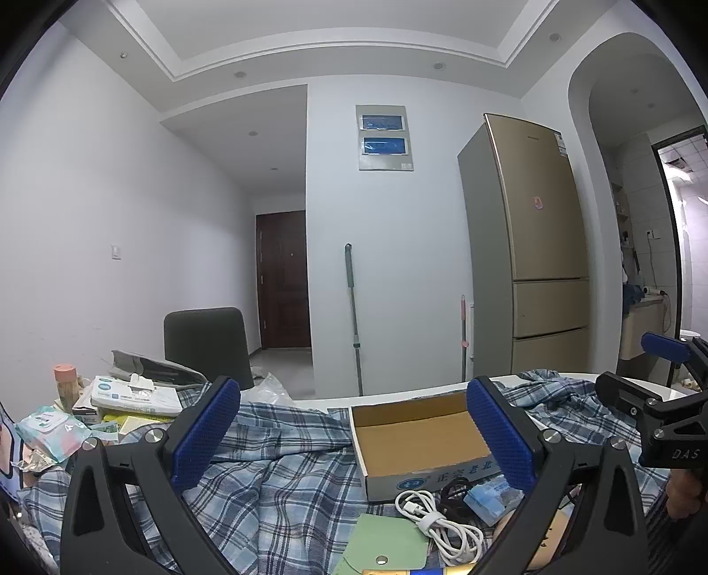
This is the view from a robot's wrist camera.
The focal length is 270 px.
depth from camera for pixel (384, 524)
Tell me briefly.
About 0.19 meters.

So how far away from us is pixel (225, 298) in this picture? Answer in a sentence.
Pixel (225, 298) sits about 3.02 meters away.

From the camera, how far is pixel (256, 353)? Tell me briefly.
About 3.93 meters.

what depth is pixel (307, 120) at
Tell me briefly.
Roughly 1.47 meters.

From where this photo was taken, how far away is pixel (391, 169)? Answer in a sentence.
The camera is 1.49 meters from pixel (391, 169).

